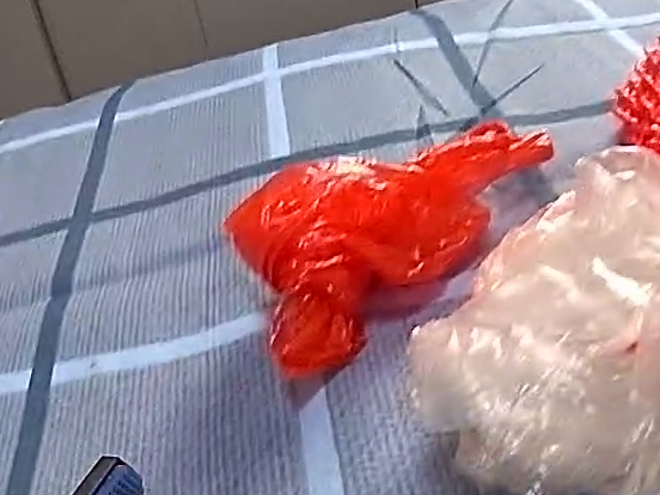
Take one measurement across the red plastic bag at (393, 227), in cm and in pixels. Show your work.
Physical size ≈ 5.4 cm
Endpoints: (335, 158), (436, 278)
Size in pixels = √((436 - 335)² + (278 - 158)²) = 157 px
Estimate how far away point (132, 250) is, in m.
0.312
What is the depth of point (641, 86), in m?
0.307
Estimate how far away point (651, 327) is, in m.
0.160
